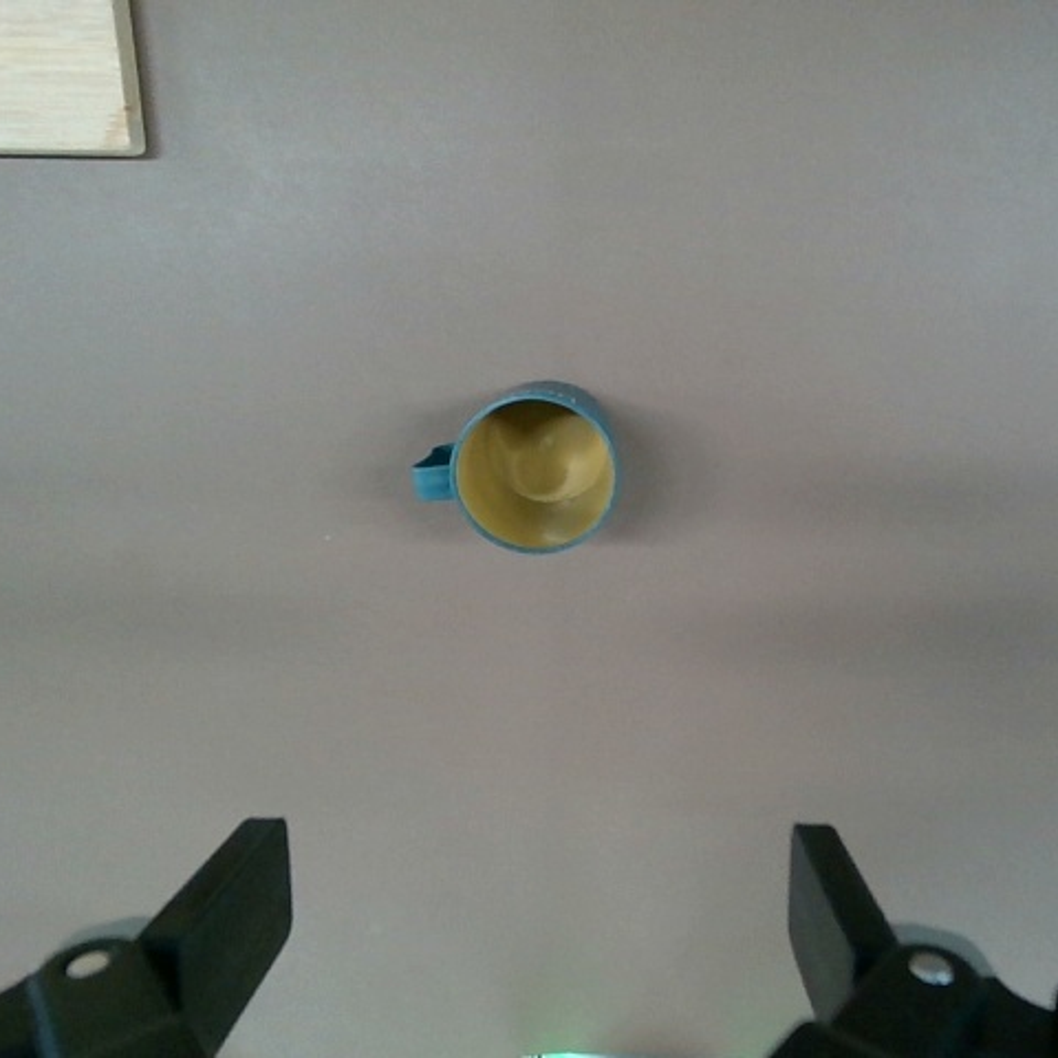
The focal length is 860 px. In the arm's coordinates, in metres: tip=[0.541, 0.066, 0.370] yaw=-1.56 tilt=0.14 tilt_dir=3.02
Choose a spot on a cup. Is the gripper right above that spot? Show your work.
Cup: at (527, 472)
Spot straight below the gripper: (590, 489)
Gap right in the picture ≈ -0.039 m
Gap up in the picture ≈ 0.005 m
Picture right, in the arm's axes = (cos(yaw), sin(yaw)) = (cos(-1.56), sin(-1.56)) = (0.011, -1.000)
Picture up, in the arm's axes = (-sin(yaw), cos(yaw)) = (1.000, 0.011)
Move = gap right × picture right + gap up × picture up = -0.039 × (0.011, -1.000) + 0.005 × (1.000, 0.011) = (0.005, 0.039) m
New position = tip + move = (0.541, 0.066) + (0.005, 0.039) = (0.546, 0.105) m
Length of the move = √(0.005² + 0.039²) = 0.039 m
Lined up (within 0.02 m)? 0.039 ≥ 0.02, so no
